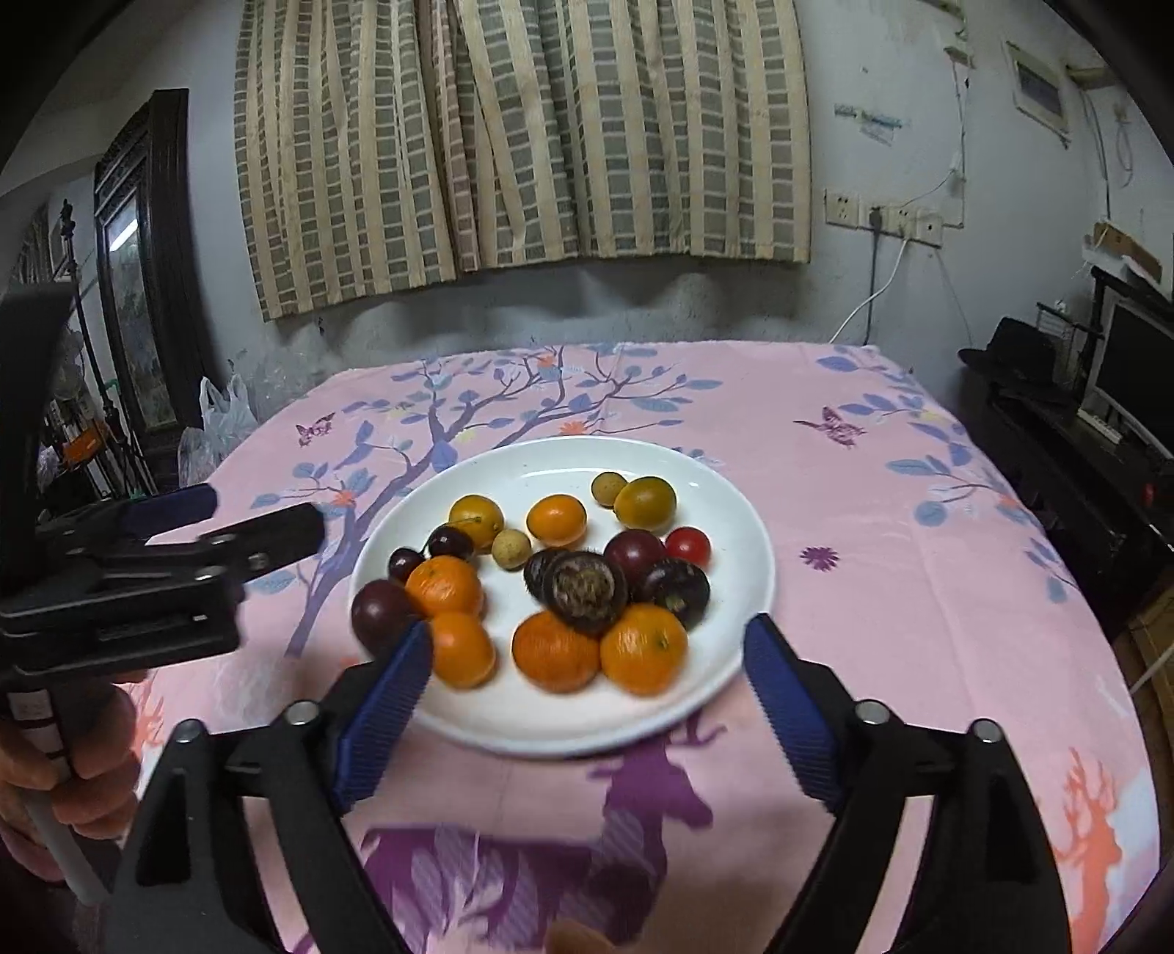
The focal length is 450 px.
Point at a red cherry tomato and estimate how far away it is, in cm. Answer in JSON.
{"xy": [687, 541], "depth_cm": 25.6}
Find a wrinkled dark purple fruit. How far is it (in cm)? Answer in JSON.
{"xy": [585, 588], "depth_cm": 19.5}
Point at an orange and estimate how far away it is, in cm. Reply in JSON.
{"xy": [642, 650], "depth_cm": 18.8}
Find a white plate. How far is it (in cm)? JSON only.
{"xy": [511, 717], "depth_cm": 19.9}
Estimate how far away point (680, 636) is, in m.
0.195
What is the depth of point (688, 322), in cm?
97.4
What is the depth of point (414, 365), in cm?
62.7
